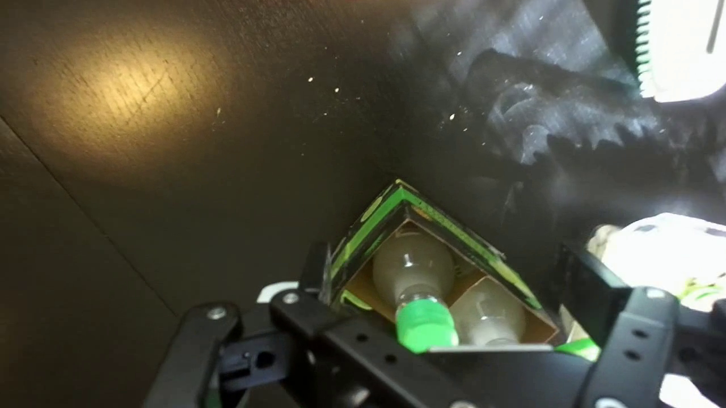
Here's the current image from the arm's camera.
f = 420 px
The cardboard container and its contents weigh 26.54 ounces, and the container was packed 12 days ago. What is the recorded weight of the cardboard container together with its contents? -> The cardboard container and its contents weigh 26.54 ounces.
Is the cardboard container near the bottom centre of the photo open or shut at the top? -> The cardboard container is open at the top.
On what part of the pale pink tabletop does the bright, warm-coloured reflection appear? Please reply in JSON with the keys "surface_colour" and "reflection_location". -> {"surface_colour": "dark brown or black, not pale pink", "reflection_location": "upper left"}
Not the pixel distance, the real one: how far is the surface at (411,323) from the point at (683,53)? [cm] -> 23.7
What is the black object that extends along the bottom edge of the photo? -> A robotic gripper
